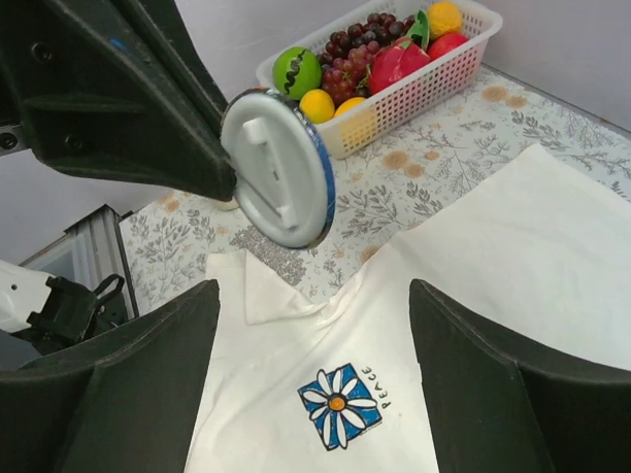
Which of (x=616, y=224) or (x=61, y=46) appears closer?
(x=61, y=46)

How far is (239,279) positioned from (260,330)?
0.093 meters

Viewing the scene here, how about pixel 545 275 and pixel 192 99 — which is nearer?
pixel 192 99

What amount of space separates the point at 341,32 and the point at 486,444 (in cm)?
75.1

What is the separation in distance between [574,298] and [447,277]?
0.441 ft

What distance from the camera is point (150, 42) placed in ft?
0.399

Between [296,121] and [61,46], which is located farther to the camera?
[61,46]

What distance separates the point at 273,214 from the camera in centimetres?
10.9

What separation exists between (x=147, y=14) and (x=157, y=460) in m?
0.124

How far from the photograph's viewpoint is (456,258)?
19.86 inches

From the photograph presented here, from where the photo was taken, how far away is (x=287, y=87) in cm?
65.5

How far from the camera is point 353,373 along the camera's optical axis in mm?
459

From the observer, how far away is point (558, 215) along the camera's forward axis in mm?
496

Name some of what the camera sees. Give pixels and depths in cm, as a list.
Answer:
- brooch (278, 181): 10.3 cm

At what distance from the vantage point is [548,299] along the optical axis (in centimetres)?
44.2

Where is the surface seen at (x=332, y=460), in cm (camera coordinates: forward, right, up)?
(41.3, 1.8, -23.0)

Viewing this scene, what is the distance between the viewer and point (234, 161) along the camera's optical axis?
11.4 centimetres

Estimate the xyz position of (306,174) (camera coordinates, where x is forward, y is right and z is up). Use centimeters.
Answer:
(9.5, -0.2, 1.5)
